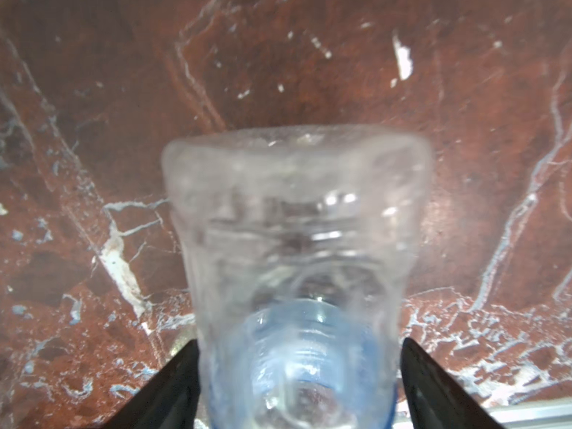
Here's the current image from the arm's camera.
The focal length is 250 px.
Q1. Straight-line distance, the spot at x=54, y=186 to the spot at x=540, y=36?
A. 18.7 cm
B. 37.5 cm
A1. A. 18.7 cm

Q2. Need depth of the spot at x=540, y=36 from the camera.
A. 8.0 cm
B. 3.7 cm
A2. A. 8.0 cm

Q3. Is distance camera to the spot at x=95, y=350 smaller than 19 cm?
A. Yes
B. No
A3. A. Yes

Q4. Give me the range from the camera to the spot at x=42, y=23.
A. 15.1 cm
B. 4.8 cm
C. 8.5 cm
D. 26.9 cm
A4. C. 8.5 cm

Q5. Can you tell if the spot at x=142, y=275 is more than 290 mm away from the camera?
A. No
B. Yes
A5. A. No

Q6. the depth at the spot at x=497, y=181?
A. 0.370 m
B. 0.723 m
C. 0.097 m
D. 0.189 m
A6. C. 0.097 m

